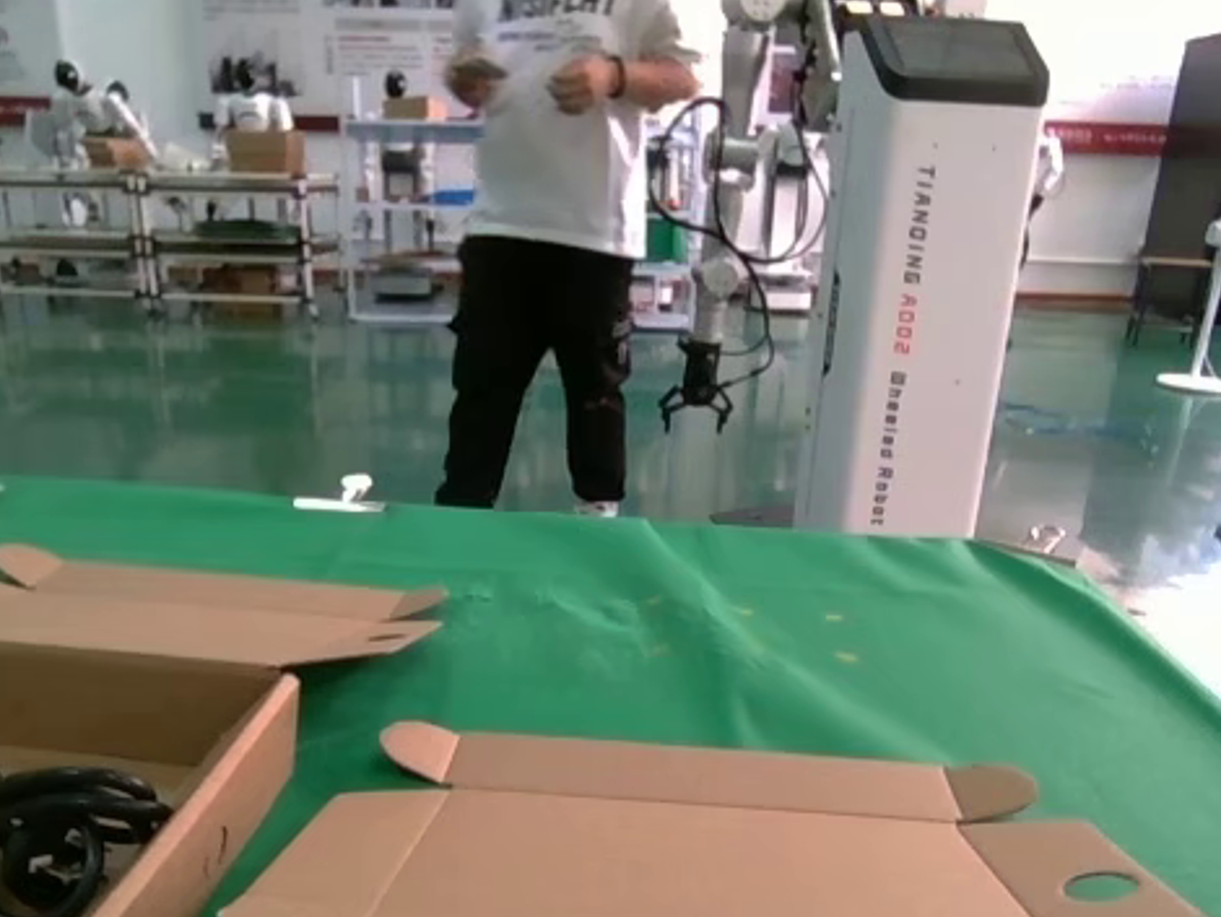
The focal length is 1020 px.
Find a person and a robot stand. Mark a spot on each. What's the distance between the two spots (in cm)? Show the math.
Person: pixel (539, 185), depth ≈ 191.1 cm
Robot stand: pixel (915, 261), depth ≈ 144.4 cm
Gap in the image plane ≈ 62.6 cm
Depth gap = 191.1 − 144.4 = 46.7 cm
Distance = √(gap in the image plane² + depth gap²) = √(62.6² + 46.7²) = 78.1 cm
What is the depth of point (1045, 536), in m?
2.68
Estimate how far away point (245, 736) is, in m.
0.41
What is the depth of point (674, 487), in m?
2.99
